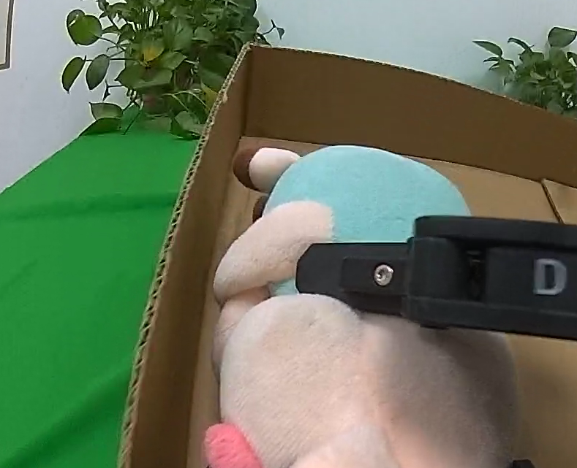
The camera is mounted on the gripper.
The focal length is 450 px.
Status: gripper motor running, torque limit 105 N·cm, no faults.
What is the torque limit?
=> The torque limit is 105 N·cm.
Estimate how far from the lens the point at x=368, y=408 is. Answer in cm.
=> It's 9 cm away.
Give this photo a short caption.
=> Gripper over plush toys in a box
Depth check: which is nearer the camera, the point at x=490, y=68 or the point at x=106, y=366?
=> The closer one is the point at x=106, y=366.
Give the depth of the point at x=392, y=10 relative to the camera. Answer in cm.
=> Estimated at 110 cm.
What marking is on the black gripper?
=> It has a light-coloured letter D on it.
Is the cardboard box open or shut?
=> Open at the top
